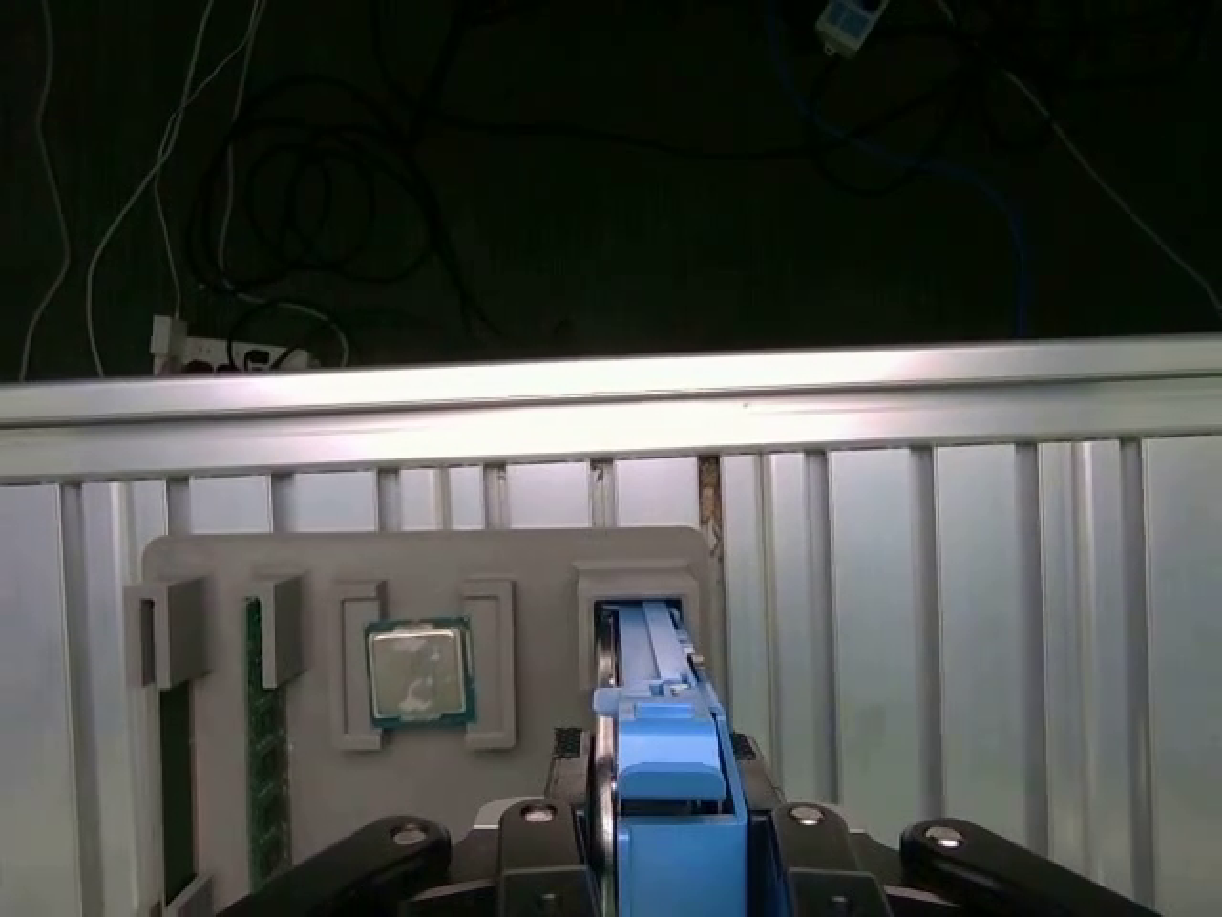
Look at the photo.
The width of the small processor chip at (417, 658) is 0.035 metres.
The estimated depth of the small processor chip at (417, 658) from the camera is 0.262 metres.
